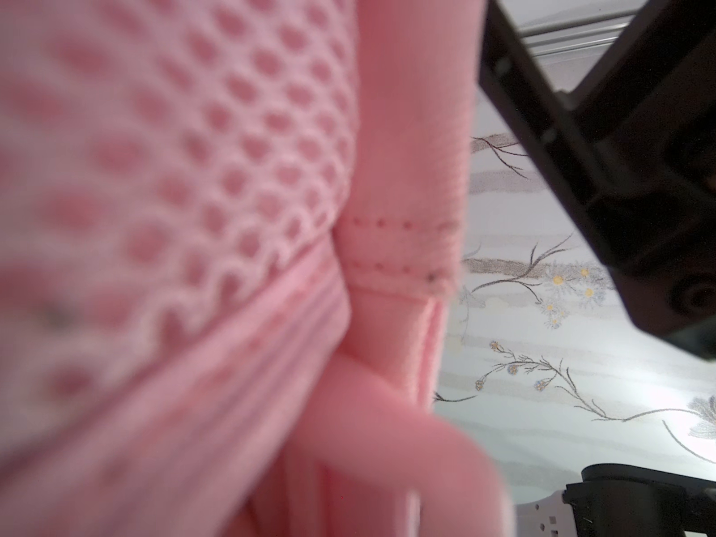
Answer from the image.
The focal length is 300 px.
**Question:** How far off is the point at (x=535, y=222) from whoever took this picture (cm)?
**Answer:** about 65 cm

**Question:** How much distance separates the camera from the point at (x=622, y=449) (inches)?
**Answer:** about 25 in

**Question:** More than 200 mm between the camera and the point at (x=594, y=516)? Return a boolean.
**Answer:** true

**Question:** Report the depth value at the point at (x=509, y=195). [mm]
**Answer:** about 659 mm

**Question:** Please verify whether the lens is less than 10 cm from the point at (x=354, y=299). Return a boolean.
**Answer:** true

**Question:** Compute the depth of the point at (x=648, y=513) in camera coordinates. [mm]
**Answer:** about 264 mm

